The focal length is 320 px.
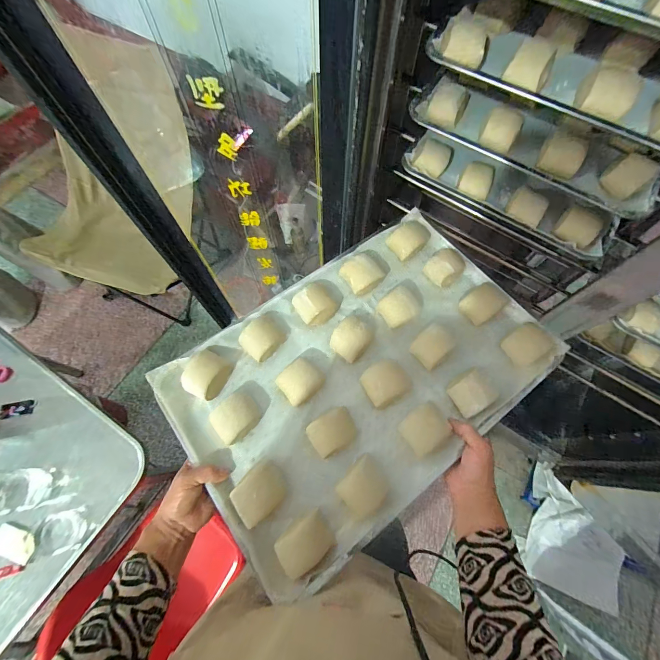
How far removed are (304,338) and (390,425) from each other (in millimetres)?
204

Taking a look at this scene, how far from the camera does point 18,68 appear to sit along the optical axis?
43.5 centimetres

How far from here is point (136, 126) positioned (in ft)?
3.975

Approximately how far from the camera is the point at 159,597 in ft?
1.347

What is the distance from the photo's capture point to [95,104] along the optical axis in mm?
515

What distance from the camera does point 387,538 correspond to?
961 millimetres

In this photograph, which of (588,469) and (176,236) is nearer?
(176,236)

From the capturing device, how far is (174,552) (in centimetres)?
44.3

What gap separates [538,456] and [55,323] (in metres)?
2.168

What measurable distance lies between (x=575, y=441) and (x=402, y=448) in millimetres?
1044

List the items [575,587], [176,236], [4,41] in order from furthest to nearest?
[575,587] > [176,236] > [4,41]

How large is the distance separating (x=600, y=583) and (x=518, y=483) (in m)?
0.400

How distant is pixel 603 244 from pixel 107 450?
1.254 m

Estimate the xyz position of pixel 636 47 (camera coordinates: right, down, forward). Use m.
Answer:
(0.421, -0.389, 0.412)

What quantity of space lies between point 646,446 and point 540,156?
3.142 ft

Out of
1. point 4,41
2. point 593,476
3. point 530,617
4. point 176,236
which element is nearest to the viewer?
point 530,617

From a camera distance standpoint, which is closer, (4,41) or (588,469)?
(4,41)

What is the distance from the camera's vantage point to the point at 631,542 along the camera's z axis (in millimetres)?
1046

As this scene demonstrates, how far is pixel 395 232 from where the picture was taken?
61.5 cm

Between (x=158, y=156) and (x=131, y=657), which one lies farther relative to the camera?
(x=158, y=156)

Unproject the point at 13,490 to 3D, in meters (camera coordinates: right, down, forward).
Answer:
(-0.741, 0.374, 0.799)

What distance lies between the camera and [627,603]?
3.860 feet

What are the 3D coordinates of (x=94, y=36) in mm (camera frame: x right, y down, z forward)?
(-729, -915, 1003)
